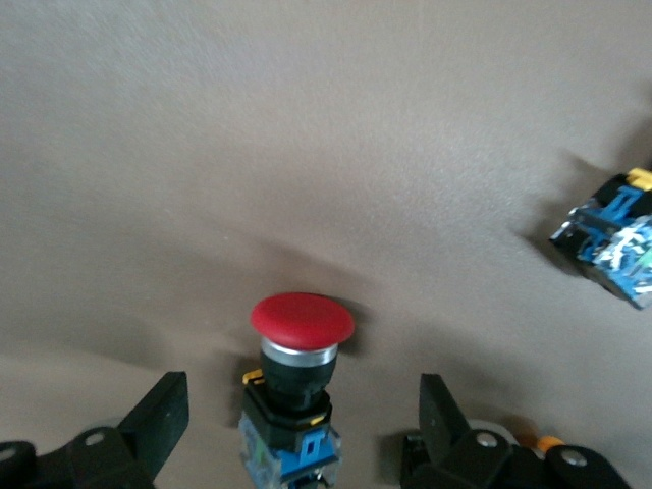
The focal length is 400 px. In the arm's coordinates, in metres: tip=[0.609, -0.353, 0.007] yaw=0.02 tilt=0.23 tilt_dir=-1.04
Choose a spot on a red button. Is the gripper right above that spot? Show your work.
Red button: at (295, 320)
Spot straight below the gripper: (304, 398)
Gap right in the image: about -0.002 m
Gap up in the image: about 0.041 m
Image right, in the arm's axes = (cos(yaw), sin(yaw)) = (cos(0.02), sin(0.02)) = (1.000, 0.020)
Image up, in the arm's axes = (-sin(yaw), cos(yaw)) = (-0.020, 1.000)
Move = gap right * image right + gap up * image up = -0.002 * (1.000, 0.020) + 0.041 * (-0.020, 1.000) = (-0.003, 0.041) m
Goal = tip + move = (0.609, -0.353) + (-0.003, 0.041) = (0.606, -0.312) m
Distance to move = sqrt((-0.003)^2 + 0.041^2) = 0.041 m
Lined up (within 0.02 m)? 0.041 >= 0.02, so no
